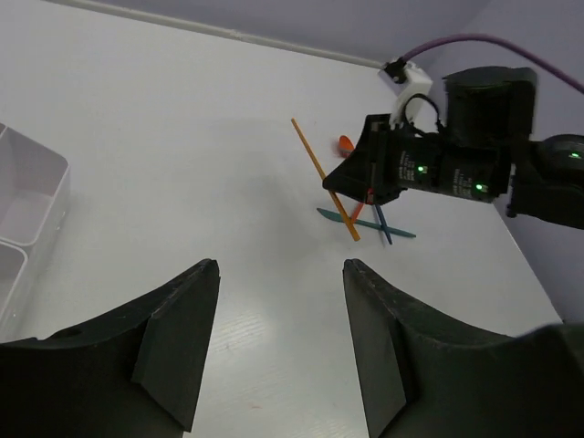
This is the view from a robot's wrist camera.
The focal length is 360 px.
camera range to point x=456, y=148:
339 millimetres
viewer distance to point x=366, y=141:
396 millimetres
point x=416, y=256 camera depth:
584 millimetres
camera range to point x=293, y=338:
414 millimetres
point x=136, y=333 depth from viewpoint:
74 millimetres
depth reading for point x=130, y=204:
398 millimetres
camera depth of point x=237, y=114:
548 millimetres
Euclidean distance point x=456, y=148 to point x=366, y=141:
96 millimetres
